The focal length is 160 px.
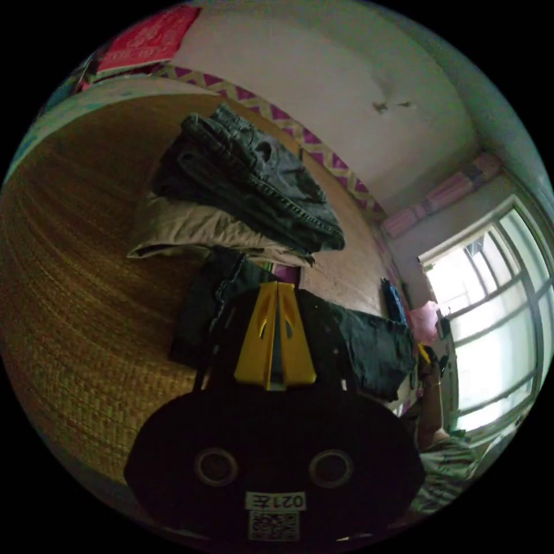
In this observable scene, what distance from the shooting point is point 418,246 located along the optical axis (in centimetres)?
158.6

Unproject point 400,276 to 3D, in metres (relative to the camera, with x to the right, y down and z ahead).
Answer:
(1.470, -0.063, 1.680)

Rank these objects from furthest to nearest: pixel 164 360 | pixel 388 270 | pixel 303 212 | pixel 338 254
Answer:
1. pixel 388 270
2. pixel 338 254
3. pixel 303 212
4. pixel 164 360

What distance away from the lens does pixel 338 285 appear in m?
0.569

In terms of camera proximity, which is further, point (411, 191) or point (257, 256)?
point (411, 191)

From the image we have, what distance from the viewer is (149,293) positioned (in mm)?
188

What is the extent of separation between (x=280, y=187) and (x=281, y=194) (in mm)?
12

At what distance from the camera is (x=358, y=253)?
2.878ft

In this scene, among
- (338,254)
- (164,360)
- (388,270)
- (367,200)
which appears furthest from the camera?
(367,200)

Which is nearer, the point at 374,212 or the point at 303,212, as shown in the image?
the point at 303,212

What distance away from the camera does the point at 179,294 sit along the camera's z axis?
21.7cm

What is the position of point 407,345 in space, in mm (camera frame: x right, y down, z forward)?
(736, 376, 735)

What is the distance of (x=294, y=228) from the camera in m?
0.331

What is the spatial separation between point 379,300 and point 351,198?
1.361 meters

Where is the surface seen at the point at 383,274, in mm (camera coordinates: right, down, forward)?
(784, -48, 1101)

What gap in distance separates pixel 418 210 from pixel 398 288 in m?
1.137

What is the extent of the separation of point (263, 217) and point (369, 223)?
6.007ft

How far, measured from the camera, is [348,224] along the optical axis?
100.7 centimetres

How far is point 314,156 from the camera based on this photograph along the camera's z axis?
1.496 meters

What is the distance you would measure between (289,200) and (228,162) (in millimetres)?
123

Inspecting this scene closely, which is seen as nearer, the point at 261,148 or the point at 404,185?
the point at 261,148

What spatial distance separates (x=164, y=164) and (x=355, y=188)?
85.67 inches

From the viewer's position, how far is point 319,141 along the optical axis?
53.24 inches
